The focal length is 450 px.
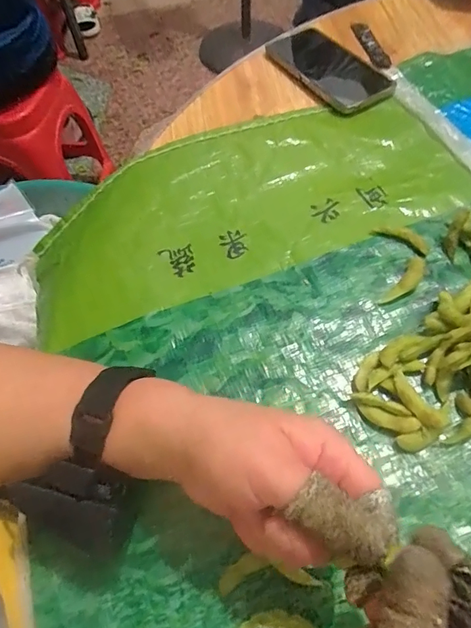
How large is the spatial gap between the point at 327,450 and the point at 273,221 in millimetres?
244

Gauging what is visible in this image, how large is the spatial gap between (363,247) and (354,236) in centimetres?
1.4

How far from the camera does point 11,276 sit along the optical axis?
609 millimetres

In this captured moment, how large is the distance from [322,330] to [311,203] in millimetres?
133

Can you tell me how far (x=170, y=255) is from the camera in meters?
0.398

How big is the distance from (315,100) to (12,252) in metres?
0.462

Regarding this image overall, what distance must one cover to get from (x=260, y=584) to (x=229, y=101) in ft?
1.565

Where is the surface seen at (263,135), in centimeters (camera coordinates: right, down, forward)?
(2.9, -18.8, 47.0)

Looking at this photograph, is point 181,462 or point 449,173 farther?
point 449,173

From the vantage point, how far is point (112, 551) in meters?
0.281

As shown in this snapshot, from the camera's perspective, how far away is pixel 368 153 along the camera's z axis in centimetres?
45.2

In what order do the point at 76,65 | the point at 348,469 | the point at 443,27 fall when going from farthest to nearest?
the point at 76,65 > the point at 443,27 > the point at 348,469

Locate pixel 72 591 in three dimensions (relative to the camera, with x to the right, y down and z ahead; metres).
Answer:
(-0.099, 0.169, 0.271)

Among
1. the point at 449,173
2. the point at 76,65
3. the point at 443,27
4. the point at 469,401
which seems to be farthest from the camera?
the point at 76,65

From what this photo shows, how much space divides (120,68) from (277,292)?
191.8 cm

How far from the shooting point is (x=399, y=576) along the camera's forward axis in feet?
0.555

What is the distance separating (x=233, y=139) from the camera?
0.464 m

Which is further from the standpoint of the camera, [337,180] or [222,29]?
[222,29]

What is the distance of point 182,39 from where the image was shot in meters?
2.032

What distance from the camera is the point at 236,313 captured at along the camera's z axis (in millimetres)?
361

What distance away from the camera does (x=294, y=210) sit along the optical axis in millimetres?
413

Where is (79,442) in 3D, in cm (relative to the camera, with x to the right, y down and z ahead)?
(-9.1, 7.5, 26.0)

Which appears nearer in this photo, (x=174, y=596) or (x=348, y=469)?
(x=348, y=469)
